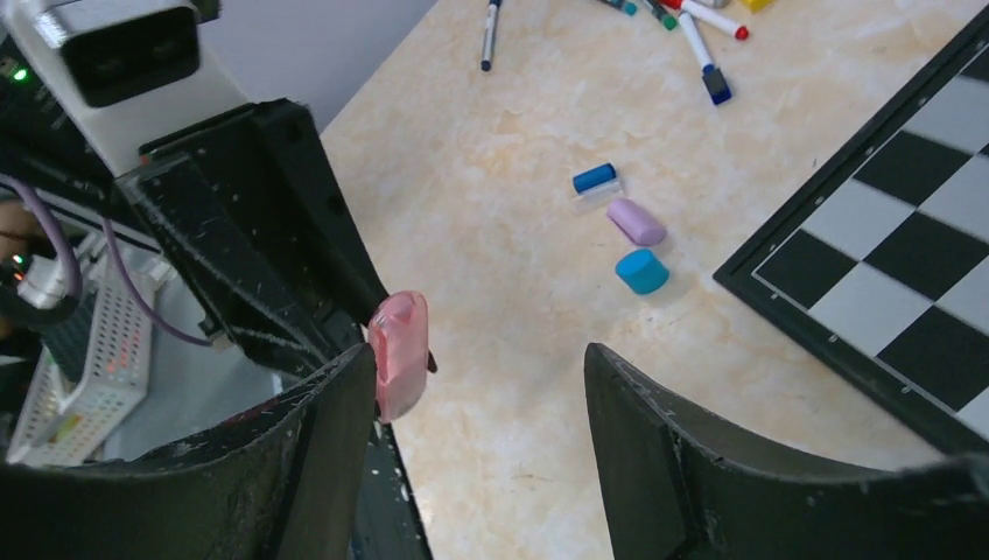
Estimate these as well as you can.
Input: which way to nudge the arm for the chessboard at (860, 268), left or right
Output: Right
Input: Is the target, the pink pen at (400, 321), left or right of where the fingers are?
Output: Left
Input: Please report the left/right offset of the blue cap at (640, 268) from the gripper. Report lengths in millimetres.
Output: 96mm to the right
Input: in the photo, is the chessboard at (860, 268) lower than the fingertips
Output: No
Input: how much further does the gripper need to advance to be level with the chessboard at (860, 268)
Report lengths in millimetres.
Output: Approximately 87mm
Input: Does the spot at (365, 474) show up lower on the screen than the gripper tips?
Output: Yes
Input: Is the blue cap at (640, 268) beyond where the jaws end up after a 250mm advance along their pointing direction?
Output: No
